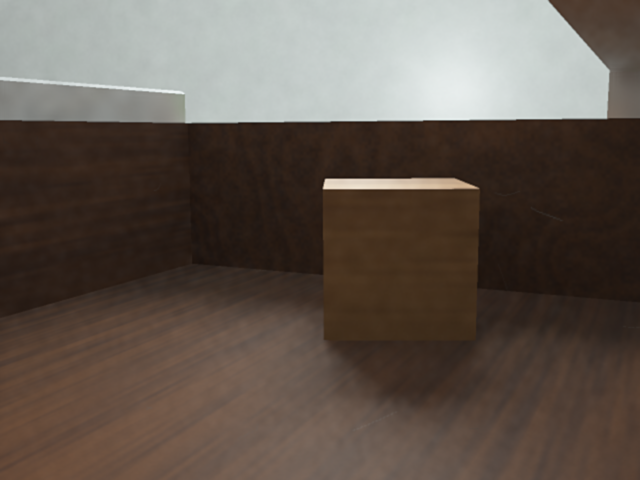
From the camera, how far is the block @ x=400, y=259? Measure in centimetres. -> 17.8 centimetres
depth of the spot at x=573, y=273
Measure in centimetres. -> 22.7 centimetres
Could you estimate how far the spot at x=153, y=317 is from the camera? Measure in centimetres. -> 20.5 centimetres
